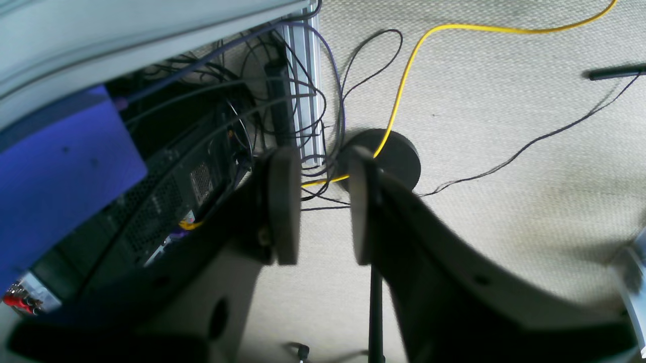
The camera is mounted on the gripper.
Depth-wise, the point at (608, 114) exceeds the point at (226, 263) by 51 cm.
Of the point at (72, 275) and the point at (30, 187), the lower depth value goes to the point at (30, 187).
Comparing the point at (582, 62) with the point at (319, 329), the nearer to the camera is the point at (582, 62).
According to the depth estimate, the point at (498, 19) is 51 cm from the camera.
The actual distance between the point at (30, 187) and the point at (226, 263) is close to 9 cm.
